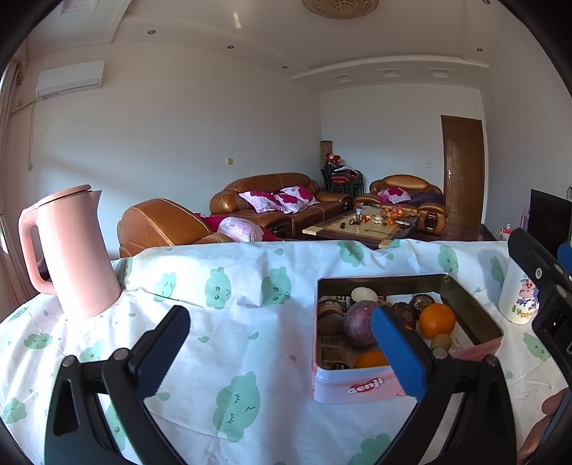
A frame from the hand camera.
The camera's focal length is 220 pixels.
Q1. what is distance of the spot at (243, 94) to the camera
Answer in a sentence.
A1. The spot at (243, 94) has a depth from the camera of 2.64 m.

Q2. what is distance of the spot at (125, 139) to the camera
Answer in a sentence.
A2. The spot at (125, 139) has a depth from the camera of 1.63 m.

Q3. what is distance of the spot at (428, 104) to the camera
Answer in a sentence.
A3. The spot at (428, 104) has a depth from the camera of 2.77 m.

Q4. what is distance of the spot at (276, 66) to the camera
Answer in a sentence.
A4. The spot at (276, 66) has a depth from the camera of 2.82 m.

